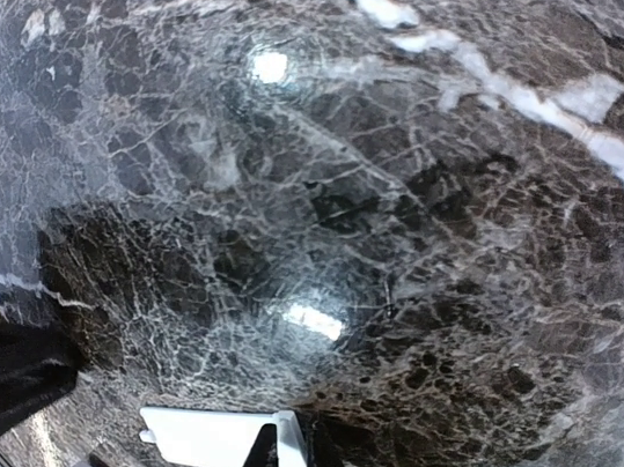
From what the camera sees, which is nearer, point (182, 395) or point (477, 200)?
point (477, 200)

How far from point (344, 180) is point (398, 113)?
1.7 cm

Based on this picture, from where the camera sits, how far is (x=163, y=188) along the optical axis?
0.092 m

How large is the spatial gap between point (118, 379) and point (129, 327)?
0.027 meters

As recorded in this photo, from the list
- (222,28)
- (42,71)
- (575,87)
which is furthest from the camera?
(42,71)

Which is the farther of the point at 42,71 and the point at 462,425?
the point at 42,71

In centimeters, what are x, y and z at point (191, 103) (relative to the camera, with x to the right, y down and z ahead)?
(-2.7, -3.0, 8.4)

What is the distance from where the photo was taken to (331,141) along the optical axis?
75 mm

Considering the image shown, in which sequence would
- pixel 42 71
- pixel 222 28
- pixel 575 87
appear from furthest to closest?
1. pixel 42 71
2. pixel 222 28
3. pixel 575 87

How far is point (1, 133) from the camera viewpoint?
11.7 centimetres

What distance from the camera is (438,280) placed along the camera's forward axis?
7.4 cm

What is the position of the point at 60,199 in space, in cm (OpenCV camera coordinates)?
(-8.0, -1.1, 10.9)

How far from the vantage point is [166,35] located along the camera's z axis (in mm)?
82

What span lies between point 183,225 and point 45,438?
18.8 cm

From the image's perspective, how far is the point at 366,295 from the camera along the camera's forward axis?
80 millimetres

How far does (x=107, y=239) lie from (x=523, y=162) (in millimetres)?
107

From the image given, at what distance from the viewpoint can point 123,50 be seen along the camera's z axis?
0.287 feet

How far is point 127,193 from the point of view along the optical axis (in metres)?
0.097

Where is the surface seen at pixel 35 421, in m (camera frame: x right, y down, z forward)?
(-0.156, 0.108, 0.170)

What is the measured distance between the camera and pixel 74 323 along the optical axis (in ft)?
0.402

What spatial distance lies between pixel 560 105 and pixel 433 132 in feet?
0.080

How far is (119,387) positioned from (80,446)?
0.074 metres
